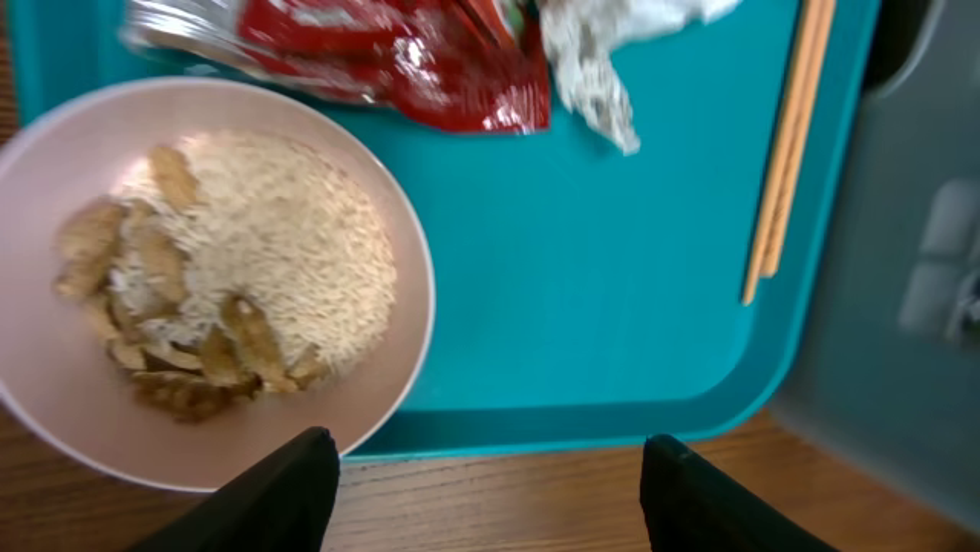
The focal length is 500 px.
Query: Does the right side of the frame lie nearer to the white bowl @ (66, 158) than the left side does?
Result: no
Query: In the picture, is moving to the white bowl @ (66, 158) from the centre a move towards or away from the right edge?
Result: away from
